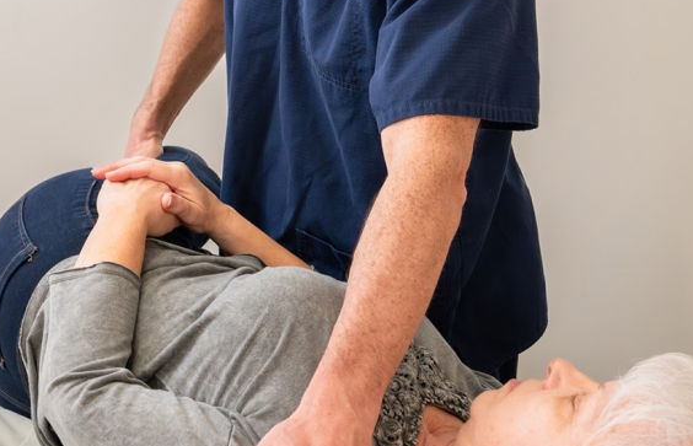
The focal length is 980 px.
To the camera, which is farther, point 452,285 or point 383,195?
point 452,285

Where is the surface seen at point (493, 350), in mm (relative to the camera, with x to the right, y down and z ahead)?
(257, 225, 1734)

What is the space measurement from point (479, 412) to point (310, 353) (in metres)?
0.23

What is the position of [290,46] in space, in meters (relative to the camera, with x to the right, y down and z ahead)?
(-0.09, -0.28, 1.55)

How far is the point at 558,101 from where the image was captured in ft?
7.47

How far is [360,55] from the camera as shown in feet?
4.70

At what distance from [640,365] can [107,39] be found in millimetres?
2022

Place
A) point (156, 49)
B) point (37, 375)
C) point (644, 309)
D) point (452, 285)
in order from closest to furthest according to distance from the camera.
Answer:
point (37, 375), point (452, 285), point (644, 309), point (156, 49)

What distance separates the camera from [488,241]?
5.37 ft

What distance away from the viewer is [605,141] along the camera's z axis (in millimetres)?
2240

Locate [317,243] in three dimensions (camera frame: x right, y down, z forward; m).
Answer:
(-0.05, 0.03, 1.62)

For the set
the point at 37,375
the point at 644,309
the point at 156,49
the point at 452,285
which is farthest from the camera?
the point at 156,49

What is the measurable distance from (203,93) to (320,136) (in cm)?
117

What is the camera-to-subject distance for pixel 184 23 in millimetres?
1890

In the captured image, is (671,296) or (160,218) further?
(671,296)

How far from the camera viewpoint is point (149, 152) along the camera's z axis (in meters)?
1.82

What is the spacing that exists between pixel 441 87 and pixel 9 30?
2121 millimetres

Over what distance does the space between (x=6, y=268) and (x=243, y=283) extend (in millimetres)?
394

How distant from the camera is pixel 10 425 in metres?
1.50

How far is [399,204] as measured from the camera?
1163 millimetres

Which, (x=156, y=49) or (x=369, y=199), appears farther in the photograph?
(x=156, y=49)

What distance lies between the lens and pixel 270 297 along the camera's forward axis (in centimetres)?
124

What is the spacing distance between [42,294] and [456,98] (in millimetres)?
607
